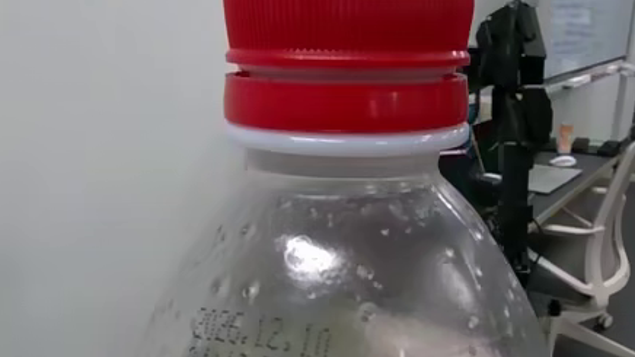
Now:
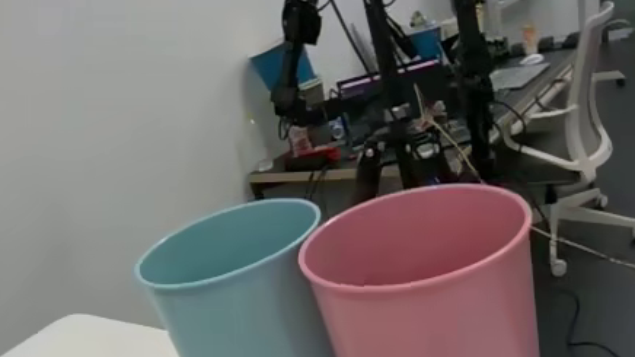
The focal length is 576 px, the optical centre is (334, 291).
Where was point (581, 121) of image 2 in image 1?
[604, 243]
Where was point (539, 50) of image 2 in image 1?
[572, 150]
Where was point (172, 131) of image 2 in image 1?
[159, 169]
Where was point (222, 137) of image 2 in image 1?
[215, 182]
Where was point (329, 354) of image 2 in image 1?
out of view
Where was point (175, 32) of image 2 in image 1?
[186, 62]
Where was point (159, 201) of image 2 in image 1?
[127, 243]
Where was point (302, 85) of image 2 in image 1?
hidden
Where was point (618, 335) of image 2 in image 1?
out of view
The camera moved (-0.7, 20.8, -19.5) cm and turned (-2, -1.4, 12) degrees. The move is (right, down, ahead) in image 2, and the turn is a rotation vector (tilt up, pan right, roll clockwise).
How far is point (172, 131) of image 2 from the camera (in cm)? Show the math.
In image 1: (159, 169)
Lens distortion: small
With the camera's turn undone = (159, 169) rotated by (2, 1.4, -12) degrees = (149, 187)
Disparity in y = 187 - 131 = 56 px
Pixels from centre = 187 - 291 = -104 px
Depth = (focal length · move down - pixels from centre · move ahead) / disparity = (576 · 20.8 - (-104) · (-19.5)) / 56 = (11980.8 - 2028) / 56 = 9952.8 / 56 = 177.7 cm
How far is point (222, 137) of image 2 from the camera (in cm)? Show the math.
In image 1: (215, 182)
Lens distortion: small
With the camera's turn undone = (215, 182) rotated by (2, 1.4, -12) degrees = (207, 188)
Disparity in y = 188 - 137 = 51 px
Pixels from centre = 188 - 291 = -103 px
Depth = (focal length · move down - pixels from centre · move ahead) / disparity = (576 · 20.8 - (-103) · (-19.5)) / 51 = (11980.8 - 2008.5) / 51 = 9972.3 / 51 = 195.5 cm
